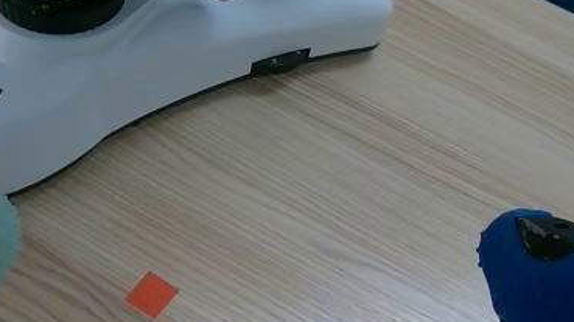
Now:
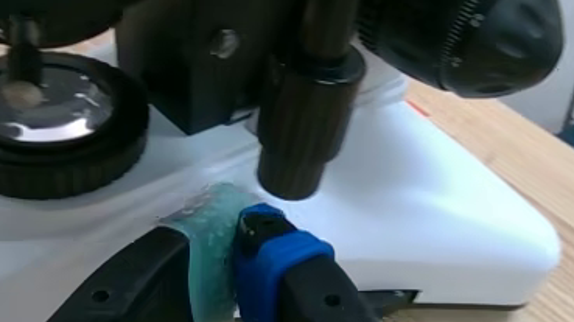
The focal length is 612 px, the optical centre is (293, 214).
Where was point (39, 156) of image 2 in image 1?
[68, 6]
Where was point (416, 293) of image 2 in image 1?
[308, 50]
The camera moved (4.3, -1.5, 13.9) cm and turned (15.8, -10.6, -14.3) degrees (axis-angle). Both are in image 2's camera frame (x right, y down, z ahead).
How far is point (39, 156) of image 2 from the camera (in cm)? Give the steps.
In image 1: (68, 6)
Lens distortion: small
Without the rotation = (68, 6) rotated by (-15.8, 10.6, 14.3) degrees = (230, 155)
Disparity in x = 230 - 39 = 191 px
Pixels from centre = 230 - 293 = -63 px
Depth = (focal length · move right - pixels from centre · move ahead) / disparity = (612 · 4.3 - (-63) · 13.9) / 191 = (2631.6 - (-875.7)) / 191 = 3507.3 / 191 = 18.4 cm
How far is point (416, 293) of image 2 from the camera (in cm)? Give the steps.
In image 1: (308, 50)
Lens distortion: small
Without the rotation = (308, 50) rotated by (-15.8, 10.6, 14.3) degrees = (440, 242)
Disparity in y = 242 - 293 = -51 px
Pixels from centre = 242 - 214 = 28 px
Depth = (focal length · move down - pixels from centre · move ahead) / disparity = (612 · (-1.5) - 28 · 13.9) / (-51) = (-918 - 389.2) / (-51) = -1307.2 / (-51) = 25.6 cm
